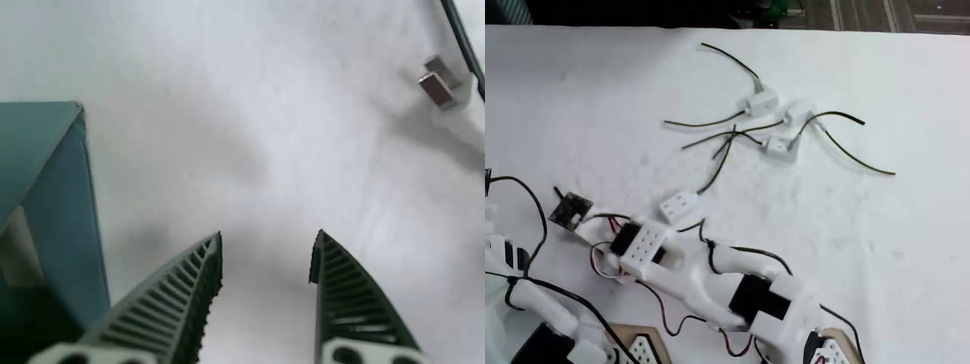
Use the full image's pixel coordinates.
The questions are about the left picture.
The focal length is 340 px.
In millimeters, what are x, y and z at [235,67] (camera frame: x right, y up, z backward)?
(-3, 50, -147)

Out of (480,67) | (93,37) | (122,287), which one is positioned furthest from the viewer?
(122,287)

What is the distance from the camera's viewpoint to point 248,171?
0.158 m

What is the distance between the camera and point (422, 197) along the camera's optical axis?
5.88 inches

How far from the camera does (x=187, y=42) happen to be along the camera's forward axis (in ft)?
0.485

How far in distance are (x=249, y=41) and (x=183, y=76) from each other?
1.28 inches

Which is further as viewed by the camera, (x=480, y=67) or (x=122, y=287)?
(x=122, y=287)

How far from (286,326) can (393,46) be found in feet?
0.455

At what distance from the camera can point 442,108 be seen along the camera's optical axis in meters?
0.139

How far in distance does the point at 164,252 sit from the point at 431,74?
14.4 centimetres

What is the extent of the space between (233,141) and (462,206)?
0.103 m

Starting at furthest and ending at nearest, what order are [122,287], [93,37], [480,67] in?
[122,287] > [93,37] > [480,67]

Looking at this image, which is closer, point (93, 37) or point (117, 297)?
point (93, 37)

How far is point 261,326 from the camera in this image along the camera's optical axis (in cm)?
17.8

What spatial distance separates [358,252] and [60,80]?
0.529 feet

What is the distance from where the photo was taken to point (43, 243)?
0.599 ft

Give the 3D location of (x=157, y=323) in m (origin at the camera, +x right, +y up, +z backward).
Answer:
(-0.021, -0.034, -0.084)

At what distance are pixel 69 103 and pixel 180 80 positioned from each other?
0.055 metres

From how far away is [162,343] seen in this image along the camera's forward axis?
3.17 inches

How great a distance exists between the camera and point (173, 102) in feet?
0.510

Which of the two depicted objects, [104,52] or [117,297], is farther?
[117,297]

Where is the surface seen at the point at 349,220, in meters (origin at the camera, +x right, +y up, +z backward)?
(0.049, -0.017, -0.157)

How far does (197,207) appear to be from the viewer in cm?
16.7
